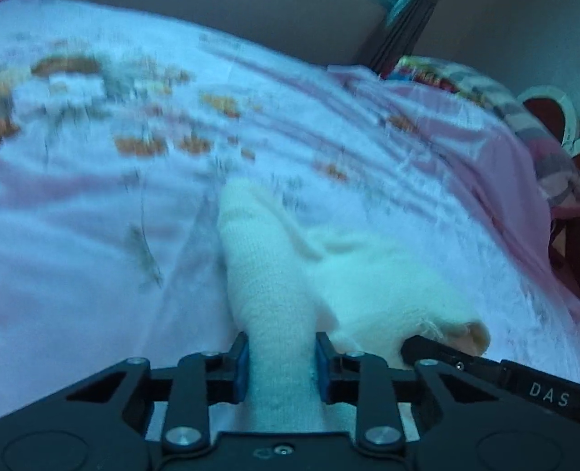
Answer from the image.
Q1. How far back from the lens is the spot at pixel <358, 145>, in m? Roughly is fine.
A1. About 0.62 m

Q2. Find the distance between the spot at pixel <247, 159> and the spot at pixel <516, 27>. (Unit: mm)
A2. About 2075 mm

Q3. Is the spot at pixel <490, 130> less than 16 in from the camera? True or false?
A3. False

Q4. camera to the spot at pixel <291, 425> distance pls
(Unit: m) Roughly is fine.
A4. About 0.12 m

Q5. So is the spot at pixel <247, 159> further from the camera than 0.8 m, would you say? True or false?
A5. False

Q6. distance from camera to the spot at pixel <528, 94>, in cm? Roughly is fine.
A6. About 111 cm

